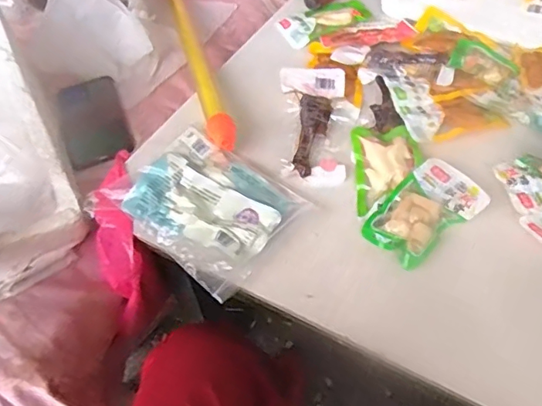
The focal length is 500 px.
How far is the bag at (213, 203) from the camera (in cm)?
51.9
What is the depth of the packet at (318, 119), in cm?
59.8
